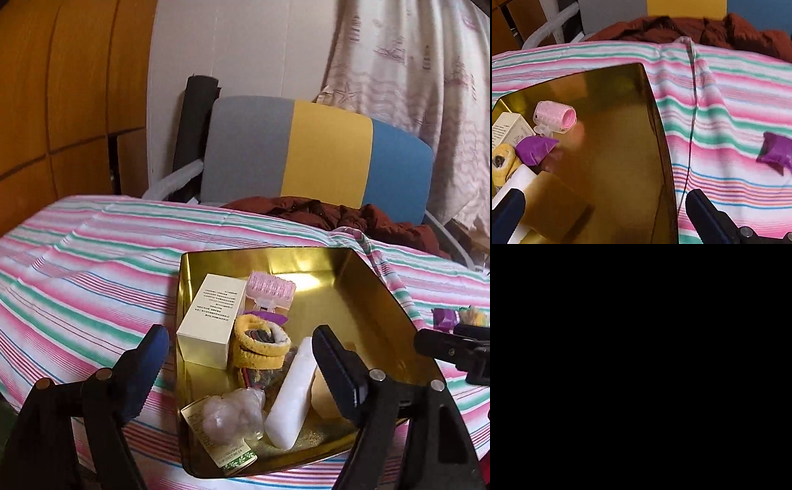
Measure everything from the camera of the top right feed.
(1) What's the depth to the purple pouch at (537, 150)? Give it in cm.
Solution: roughly 23.0 centimetres
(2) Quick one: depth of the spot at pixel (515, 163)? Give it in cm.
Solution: roughly 18.6 centimetres
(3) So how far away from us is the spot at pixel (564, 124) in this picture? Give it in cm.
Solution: roughly 26.8 centimetres
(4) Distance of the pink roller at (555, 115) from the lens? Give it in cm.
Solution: roughly 26.2 centimetres
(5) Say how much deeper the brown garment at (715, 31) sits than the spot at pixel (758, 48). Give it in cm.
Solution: roughly 19.3 centimetres
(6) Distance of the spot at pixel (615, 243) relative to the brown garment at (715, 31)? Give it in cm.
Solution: roughly 72.3 centimetres
